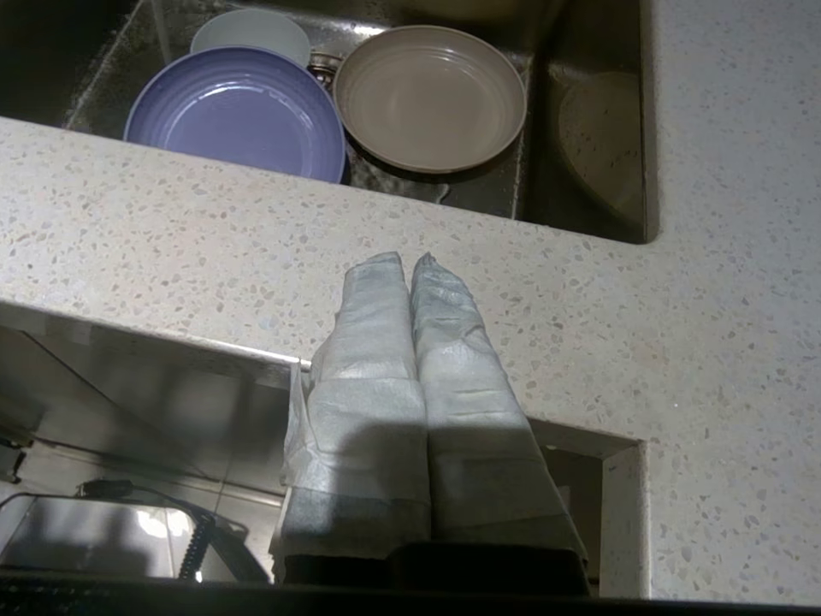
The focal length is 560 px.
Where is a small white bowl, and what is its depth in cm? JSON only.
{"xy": [250, 32], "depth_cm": 60.4}
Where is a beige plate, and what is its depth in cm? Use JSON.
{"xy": [430, 95], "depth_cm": 58.7}
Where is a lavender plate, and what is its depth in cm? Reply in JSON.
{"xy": [238, 112], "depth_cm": 51.2}
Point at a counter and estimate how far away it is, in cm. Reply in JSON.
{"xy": [57, 222], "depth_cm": 26.4}
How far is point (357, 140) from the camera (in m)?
0.539
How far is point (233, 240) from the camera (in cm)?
26.3
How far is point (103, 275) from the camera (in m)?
0.253
